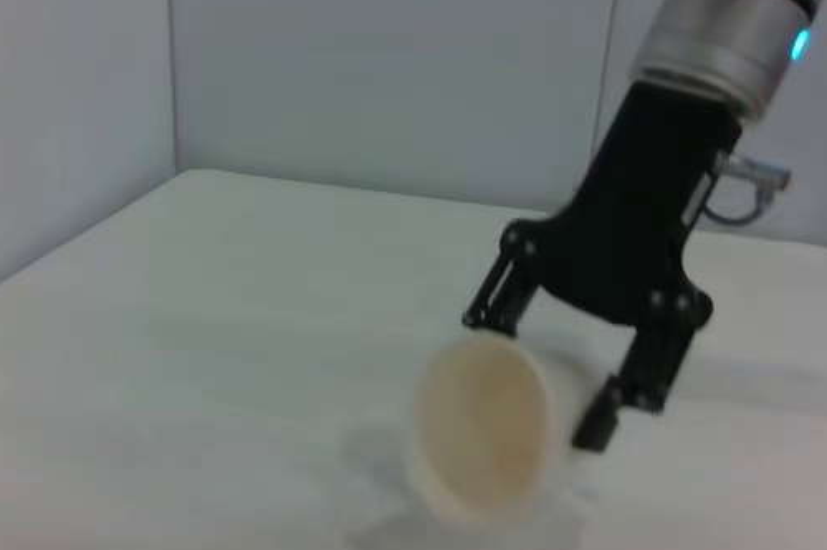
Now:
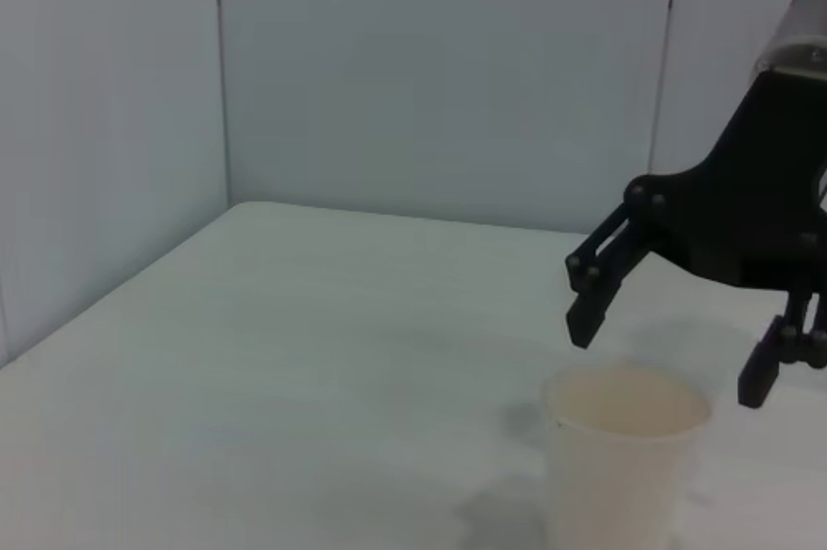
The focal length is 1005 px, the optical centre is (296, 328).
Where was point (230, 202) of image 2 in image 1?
[177, 168]
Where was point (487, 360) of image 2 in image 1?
[424, 327]
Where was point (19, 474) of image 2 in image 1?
out of view
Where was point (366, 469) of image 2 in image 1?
[298, 428]
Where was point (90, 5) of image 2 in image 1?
out of view
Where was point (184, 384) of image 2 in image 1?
[119, 343]
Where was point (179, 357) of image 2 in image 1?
[116, 317]
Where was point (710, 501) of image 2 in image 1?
[632, 462]
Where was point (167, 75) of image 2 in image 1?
[112, 35]
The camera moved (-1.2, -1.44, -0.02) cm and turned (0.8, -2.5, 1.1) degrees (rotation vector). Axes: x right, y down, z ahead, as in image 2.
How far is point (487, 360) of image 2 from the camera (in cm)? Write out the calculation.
Same point in image 1: (424, 327)
Lens distortion: small
Without the rotation = (424, 327) rotated by (-0.8, 2.5, -1.1) degrees = (469, 338)
Parallax in y = 338 - 360 = -22 px
Pixels from centre = 338 - 328 = 10 px
Depth = (focal length * move down - pixels from centre * move ahead) / parallax = (1005 * (-1.44) - 10 * (-0.02)) / (-22) = (-1447.2 - (-0.2)) / (-22) = -1447 / (-22) = 65.8 cm
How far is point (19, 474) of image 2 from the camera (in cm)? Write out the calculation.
Same point in image 1: out of view, so can't triangulate
Depth by eye ~ 53.1 cm
